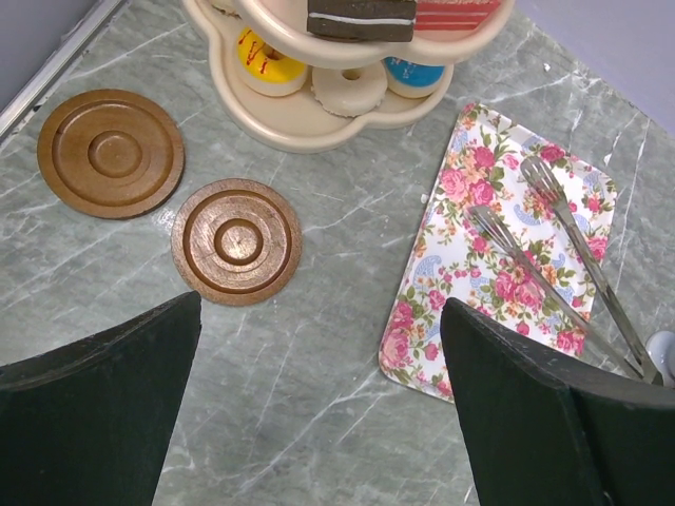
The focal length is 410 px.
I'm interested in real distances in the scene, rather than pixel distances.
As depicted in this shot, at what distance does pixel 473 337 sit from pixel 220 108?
337 millimetres

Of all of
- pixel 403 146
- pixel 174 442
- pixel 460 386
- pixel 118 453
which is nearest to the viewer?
pixel 118 453

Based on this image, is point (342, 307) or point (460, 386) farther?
point (342, 307)

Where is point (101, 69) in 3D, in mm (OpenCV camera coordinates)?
(-202, -161, 352)

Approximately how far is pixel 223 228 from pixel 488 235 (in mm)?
267

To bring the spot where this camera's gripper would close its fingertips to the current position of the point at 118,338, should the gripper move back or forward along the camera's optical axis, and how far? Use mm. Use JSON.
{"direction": "back", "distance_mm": 50}

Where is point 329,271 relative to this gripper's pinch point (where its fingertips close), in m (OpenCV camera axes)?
(0.000, -0.003, 0.234)

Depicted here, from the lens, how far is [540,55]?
481mm

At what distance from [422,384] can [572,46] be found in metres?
0.437

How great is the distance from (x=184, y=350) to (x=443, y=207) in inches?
13.25

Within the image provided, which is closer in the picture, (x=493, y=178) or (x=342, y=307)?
(x=342, y=307)

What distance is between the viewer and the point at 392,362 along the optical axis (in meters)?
0.387

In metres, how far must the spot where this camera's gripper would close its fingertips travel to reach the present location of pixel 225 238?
0.226

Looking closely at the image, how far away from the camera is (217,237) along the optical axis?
1.158 ft

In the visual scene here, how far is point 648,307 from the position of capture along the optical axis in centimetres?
47.9

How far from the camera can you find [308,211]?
1.262 ft

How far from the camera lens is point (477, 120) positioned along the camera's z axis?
44.3cm

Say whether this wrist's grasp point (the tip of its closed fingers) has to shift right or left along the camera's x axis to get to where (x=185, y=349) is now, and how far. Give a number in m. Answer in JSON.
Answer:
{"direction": "left", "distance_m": 0.044}

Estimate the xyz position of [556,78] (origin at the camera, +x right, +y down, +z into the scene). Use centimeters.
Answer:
(26.1, -21.0, 48.4)

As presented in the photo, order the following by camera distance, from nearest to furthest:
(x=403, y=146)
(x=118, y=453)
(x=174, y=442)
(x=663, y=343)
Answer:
1. (x=118, y=453)
2. (x=174, y=442)
3. (x=403, y=146)
4. (x=663, y=343)

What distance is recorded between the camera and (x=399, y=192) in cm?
41.1

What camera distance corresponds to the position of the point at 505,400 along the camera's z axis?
9.2 centimetres

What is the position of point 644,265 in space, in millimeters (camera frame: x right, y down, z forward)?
(368, 11, 486)

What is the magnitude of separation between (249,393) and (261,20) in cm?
28.2

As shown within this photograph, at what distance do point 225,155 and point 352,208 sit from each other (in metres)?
0.127

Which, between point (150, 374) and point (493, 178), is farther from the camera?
point (493, 178)

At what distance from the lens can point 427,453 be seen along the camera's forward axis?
0.387m
